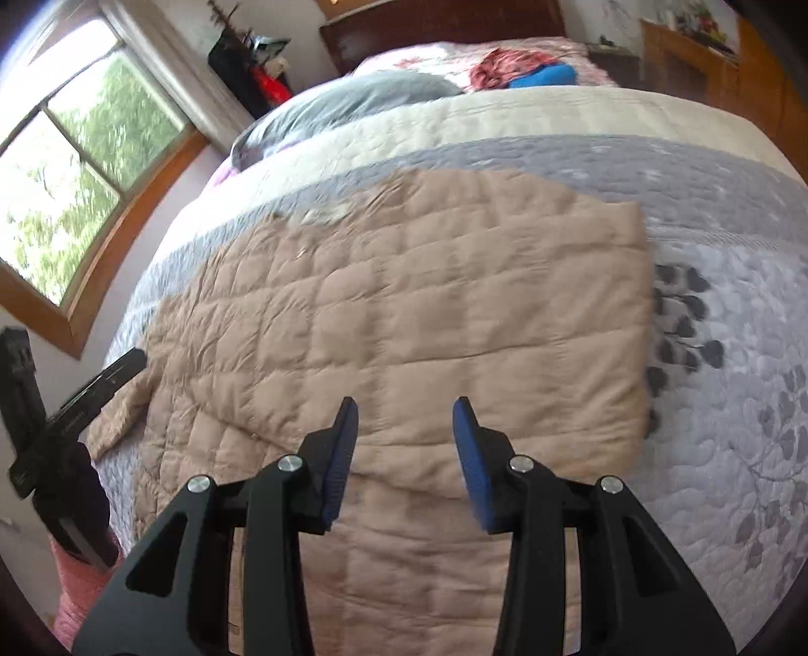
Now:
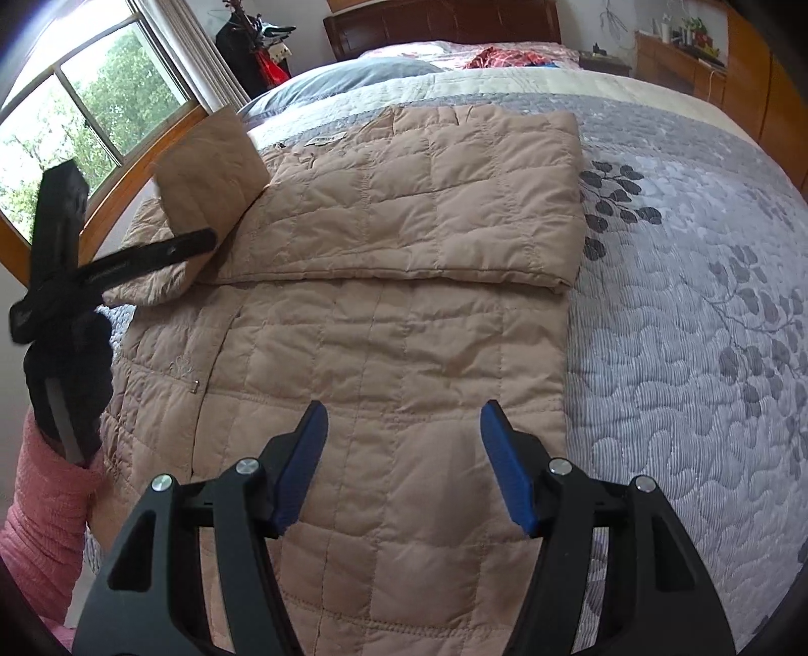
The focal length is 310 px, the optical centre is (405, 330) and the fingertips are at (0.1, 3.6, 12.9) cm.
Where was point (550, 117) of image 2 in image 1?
[612, 220]
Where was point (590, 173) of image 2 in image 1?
[653, 290]
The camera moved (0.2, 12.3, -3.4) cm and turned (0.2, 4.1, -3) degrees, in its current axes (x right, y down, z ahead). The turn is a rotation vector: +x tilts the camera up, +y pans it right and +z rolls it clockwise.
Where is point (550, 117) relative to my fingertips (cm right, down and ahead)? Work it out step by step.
In image 1: (612, 220)
Lens distortion: too large to triangulate
Depth by eye ≈ 20.1 cm
Right of the camera ≈ 12.7 cm
Down from the camera ≈ -18.7 cm
From the fingertips = (right, down, depth) − fingertips = (12.7, -18.7, 20.1) − (0.1, 3.6, 12.9) = (12.6, -22.3, 7.2) cm
Is that point where the fingertips would close? no
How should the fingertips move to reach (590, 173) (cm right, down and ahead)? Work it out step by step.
In image 1: (653, 290)
Lens distortion: too large to triangulate
Depth by eye ≈ 21.8 cm
Right of the camera ≈ 16.8 cm
Down from the camera ≈ -14.3 cm
From the fingertips = (right, down, depth) − fingertips = (16.8, -14.3, 21.8) − (0.1, 3.6, 12.9) = (16.7, -17.9, 8.9) cm
Is that point where the fingertips would close? no
